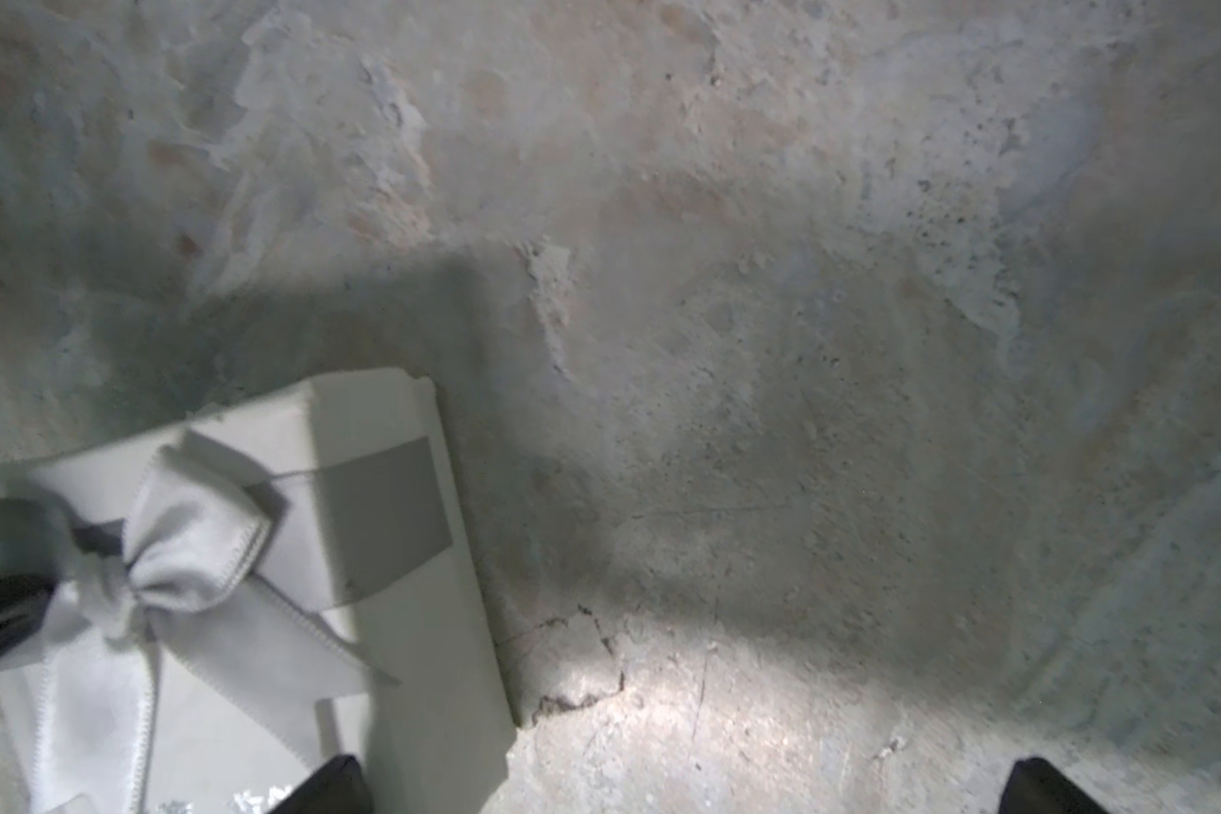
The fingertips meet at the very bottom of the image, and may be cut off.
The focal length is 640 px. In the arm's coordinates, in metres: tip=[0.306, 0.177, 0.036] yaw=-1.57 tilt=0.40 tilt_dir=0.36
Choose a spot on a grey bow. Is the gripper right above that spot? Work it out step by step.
Grey bow: at (168, 562)
Where the gripper would land: (704, 691)
Gap right in the picture: about -0.077 m
Gap up in the picture: about 0.033 m
Picture right, in the arm's axes = (cos(yaw), sin(yaw)) = (cos(-1.57), sin(-1.57)) = (0.001, -1.000)
Picture up, in the arm's axes = (-sin(yaw), cos(yaw)) = (1.000, 0.001)
Move = gap right * picture right + gap up * picture up = -0.077 * (0.001, -1.000) + 0.033 * (1.000, 0.001) = (0.033, 0.077) m
New position = tip + move = (0.306, 0.177) + (0.033, 0.077) = (0.339, 0.254) m
Length of the move = sqrt(0.033^2 + 0.077^2) = 0.084 m
Lined up (within 0.02 m)? 0.084 >= 0.02, so no
